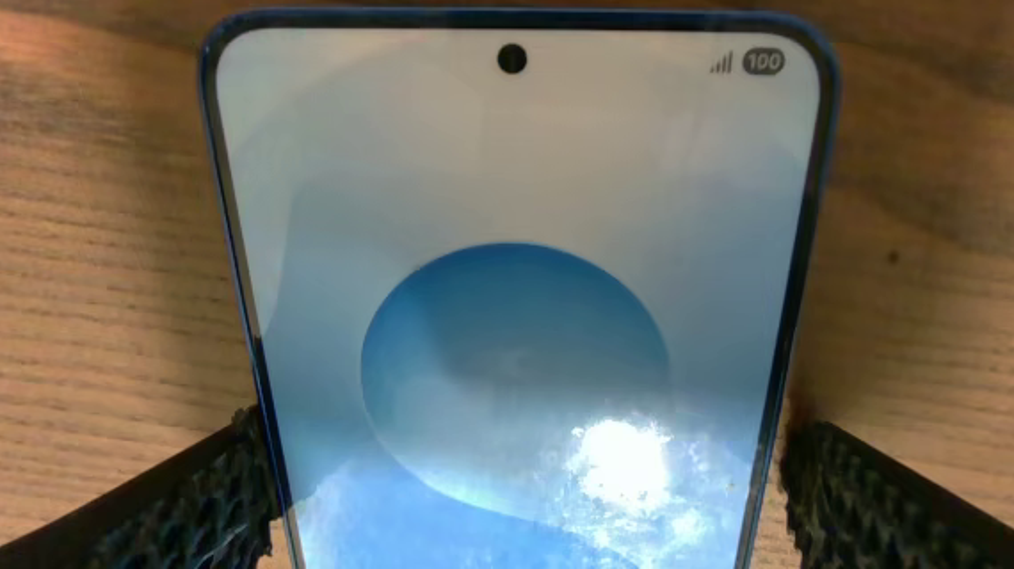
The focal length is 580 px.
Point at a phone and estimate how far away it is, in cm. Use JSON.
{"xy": [520, 178], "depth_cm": 7.0}
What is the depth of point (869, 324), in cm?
8.7
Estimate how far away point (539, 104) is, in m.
0.067
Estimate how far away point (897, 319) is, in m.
0.086
